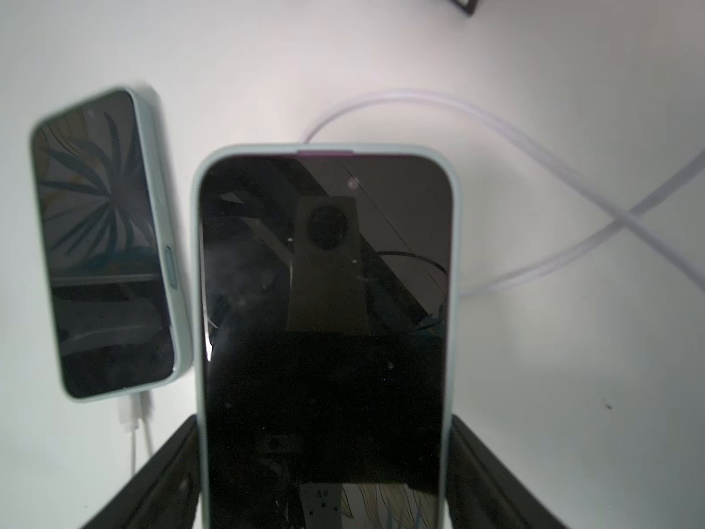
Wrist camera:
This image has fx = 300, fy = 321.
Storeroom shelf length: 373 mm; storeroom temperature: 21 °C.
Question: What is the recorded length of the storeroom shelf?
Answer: 373 mm

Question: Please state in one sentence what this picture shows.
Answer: The picture shows two smartphones with dark, reflective screens and pale edges above a white surface, along with pale cables.

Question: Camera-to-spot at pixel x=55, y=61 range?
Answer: 16.3cm

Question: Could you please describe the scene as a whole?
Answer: A phone with a dark, reflective screen appears in the foreground between two dark gripper fingers at the bottom of the view. A second phone lies to its left on a white surface, with a white cable connected to its lower end. A pale cable loops and crosses over itself on the right.

